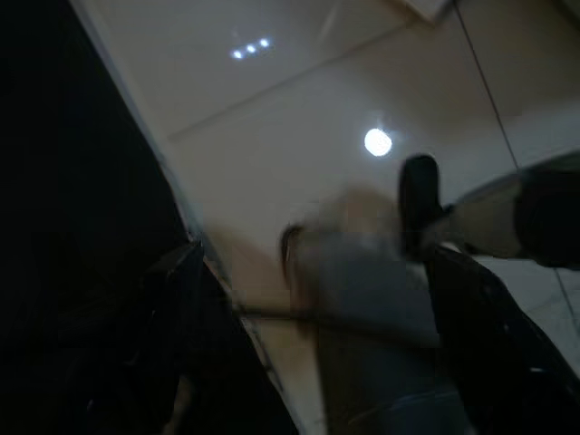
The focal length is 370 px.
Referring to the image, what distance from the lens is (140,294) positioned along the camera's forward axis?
0.080 meters

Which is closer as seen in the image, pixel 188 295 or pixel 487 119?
pixel 188 295

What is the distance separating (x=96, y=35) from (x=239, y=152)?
271mm

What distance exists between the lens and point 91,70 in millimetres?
534

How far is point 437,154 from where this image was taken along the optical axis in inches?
25.08

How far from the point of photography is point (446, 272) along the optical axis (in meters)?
0.095

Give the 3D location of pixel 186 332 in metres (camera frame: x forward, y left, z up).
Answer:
(0.097, 0.028, -0.032)

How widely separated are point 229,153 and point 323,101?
0.179 m

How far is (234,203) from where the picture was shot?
58.8cm

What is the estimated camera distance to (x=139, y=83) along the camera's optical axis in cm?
55.9

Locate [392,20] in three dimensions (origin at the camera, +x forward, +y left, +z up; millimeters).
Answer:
(604, -171, 320)

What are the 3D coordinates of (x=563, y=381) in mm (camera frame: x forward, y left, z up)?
(63, -49, -30)

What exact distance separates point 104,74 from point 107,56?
0.029m

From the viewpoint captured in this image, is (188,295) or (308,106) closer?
(188,295)

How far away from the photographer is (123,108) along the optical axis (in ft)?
1.816

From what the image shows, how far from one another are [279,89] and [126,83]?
0.237 metres

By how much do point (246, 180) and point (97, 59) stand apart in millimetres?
285

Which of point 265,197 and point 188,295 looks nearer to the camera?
point 188,295

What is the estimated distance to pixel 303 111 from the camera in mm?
606

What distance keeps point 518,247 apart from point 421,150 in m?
0.363

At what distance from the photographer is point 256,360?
0.598m
